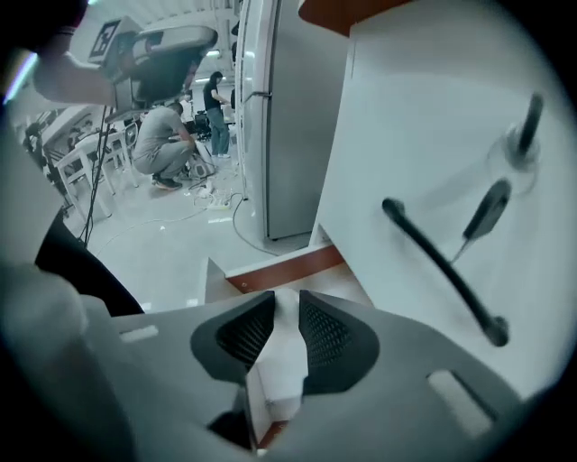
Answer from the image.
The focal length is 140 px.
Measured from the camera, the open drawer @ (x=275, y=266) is 10.0in away.
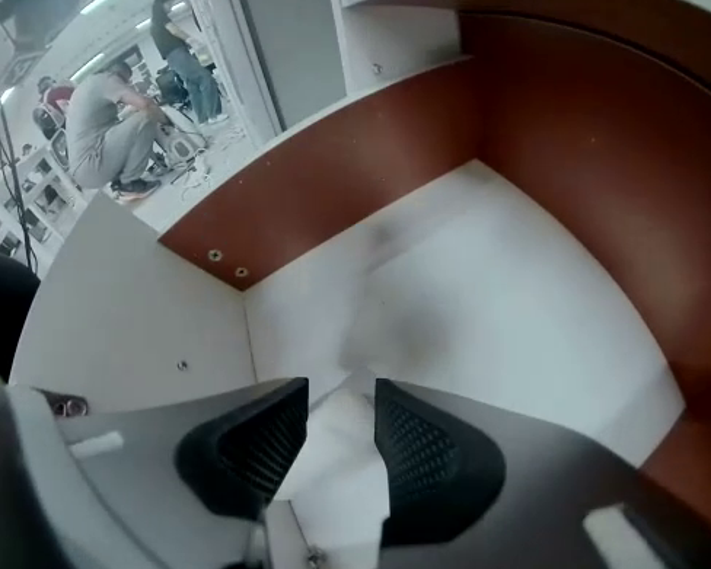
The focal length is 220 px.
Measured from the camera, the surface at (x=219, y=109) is 69.0in away.
